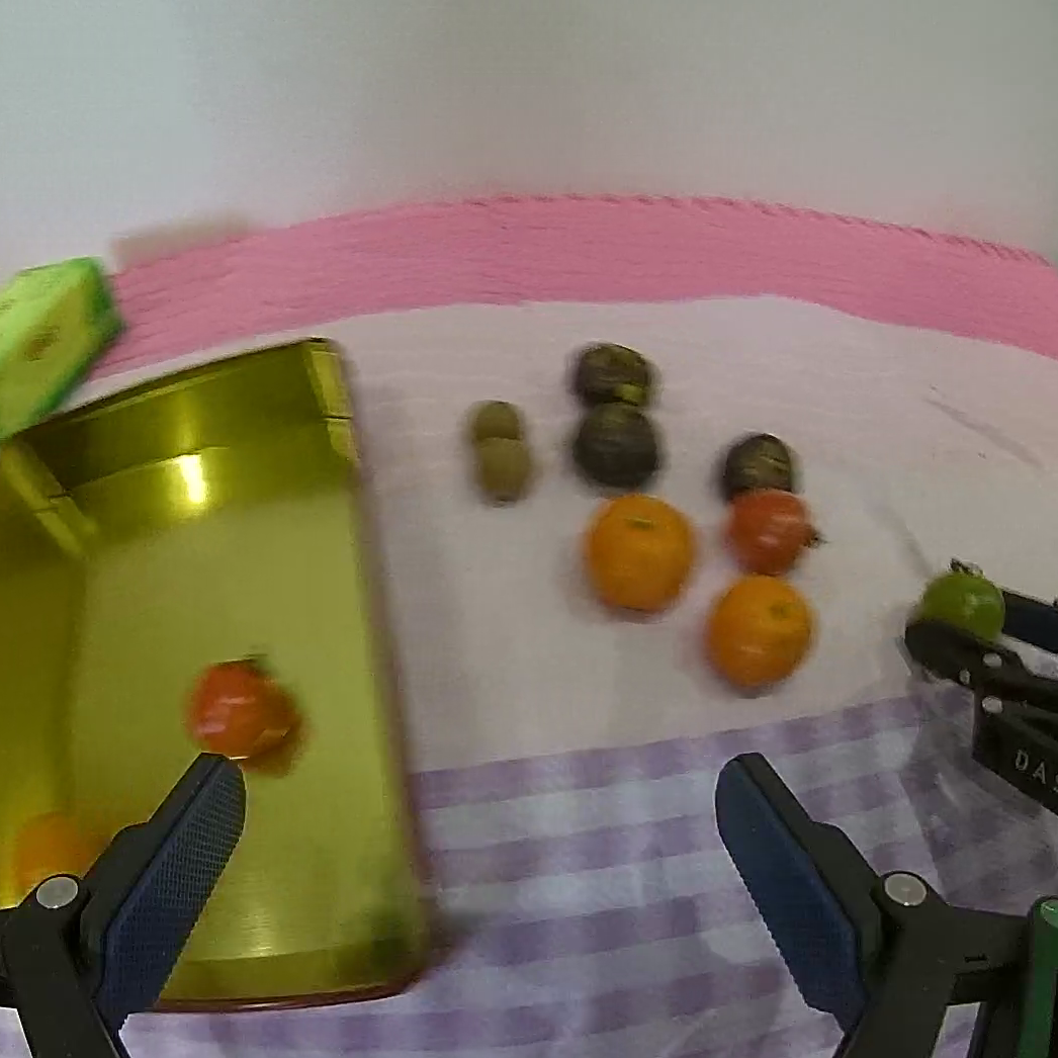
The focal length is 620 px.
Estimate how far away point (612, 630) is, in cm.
21.5
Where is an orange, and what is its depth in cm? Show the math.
Location: (638, 540)
Opposite edges: (624, 609), (652, 497)
Size in pixels = √((652 - 624)² + (609 - 497)²) = 115 px
True size ≈ 3.9 cm
Depth = focal length · true size / size in pixels = 620 · 3.9 / 115 = 21.0 cm
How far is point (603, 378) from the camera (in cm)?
25.6
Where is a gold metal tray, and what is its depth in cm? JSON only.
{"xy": [178, 526], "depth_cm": 24.7}
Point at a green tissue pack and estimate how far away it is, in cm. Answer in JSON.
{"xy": [4, 371], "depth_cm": 25.4}
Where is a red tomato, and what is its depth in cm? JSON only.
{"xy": [768, 531], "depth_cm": 20.7}
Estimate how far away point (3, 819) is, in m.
0.175
